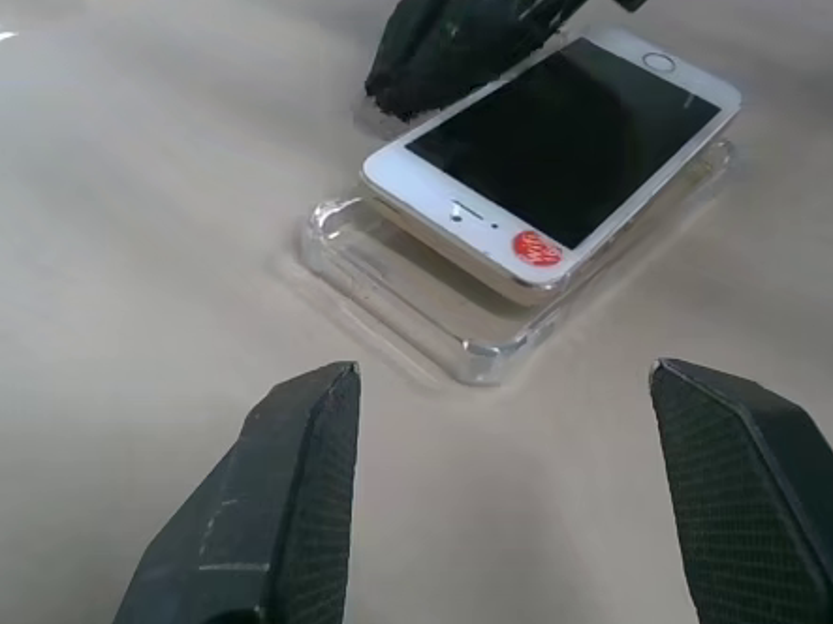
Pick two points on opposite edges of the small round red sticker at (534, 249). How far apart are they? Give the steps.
True size ≈ 1.1 cm
Opposite edges: (516, 237), (555, 263)
Size in pixels = √((555 - 516)² + (263 - 237)²) = 47 px
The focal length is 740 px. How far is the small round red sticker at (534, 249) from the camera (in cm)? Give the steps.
Distance from the camera = focal length · true size / size in pixels = 740 · 1.1 / 47 = 17.3 cm
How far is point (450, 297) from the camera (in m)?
0.17
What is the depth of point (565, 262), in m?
0.16
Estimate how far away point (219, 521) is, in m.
0.07
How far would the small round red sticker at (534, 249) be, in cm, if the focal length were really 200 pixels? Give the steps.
Distance from the camera = focal length · true size / size in pixels = 200 · 1.1 / 47 = 4.7 cm
